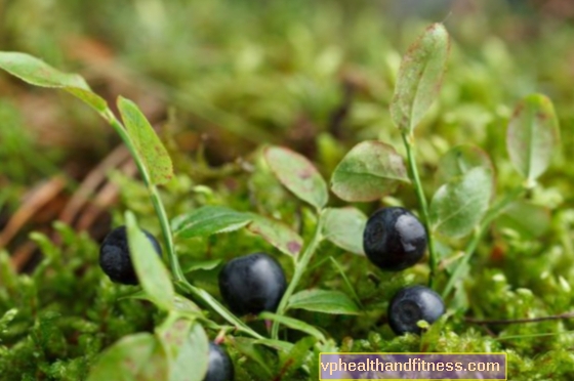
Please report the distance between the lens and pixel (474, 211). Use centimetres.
13.2
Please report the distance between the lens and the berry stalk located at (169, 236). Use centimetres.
12.1
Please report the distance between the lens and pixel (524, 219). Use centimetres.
14.9
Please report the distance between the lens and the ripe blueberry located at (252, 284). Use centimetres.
12.3
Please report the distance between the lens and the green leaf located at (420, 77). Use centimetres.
12.6
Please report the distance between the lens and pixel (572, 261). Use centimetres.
15.6
